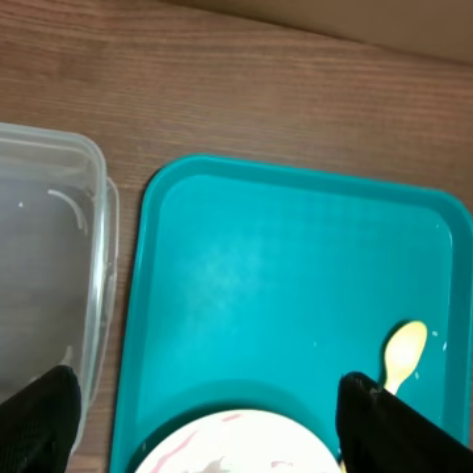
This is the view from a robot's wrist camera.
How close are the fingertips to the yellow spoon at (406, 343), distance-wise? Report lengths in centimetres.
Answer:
32.7
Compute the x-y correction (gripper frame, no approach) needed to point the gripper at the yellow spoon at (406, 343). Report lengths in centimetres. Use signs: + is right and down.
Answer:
17.0, 17.2
